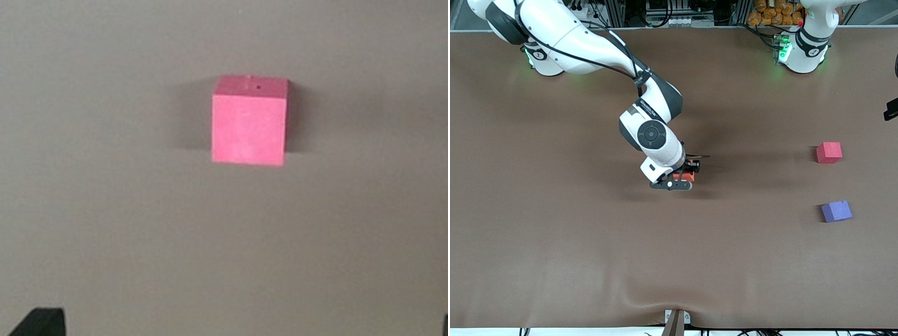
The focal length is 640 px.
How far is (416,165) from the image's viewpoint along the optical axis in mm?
582

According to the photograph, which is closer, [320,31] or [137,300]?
[320,31]

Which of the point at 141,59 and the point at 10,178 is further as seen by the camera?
the point at 10,178

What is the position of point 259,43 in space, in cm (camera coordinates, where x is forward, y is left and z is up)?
(55.3, -3.1, 10.9)

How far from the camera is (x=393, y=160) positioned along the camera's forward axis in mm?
582

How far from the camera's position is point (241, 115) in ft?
1.709

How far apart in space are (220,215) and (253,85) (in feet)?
0.469

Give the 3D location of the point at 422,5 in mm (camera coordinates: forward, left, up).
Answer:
(525, -170, 139)

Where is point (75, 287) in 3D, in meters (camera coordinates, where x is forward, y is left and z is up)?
(0.671, 0.147, -0.118)

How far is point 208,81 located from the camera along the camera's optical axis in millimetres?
572

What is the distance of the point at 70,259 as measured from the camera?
0.658 meters

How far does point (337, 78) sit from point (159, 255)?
0.248 metres

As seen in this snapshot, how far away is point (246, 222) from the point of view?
0.623 m

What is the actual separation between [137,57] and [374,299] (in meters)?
0.331

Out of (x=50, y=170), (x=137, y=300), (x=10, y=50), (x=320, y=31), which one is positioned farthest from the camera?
(x=137, y=300)

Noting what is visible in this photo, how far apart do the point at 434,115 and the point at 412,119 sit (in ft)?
0.064

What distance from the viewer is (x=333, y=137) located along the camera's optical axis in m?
0.579

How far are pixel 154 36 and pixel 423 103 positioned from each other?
0.247m

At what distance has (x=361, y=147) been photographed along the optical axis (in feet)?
1.903

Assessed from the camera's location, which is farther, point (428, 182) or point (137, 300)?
point (137, 300)

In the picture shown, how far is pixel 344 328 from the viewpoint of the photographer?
65.8 cm

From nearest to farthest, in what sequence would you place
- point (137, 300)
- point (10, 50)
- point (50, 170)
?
1. point (10, 50)
2. point (50, 170)
3. point (137, 300)

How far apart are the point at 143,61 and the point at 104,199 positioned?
143mm
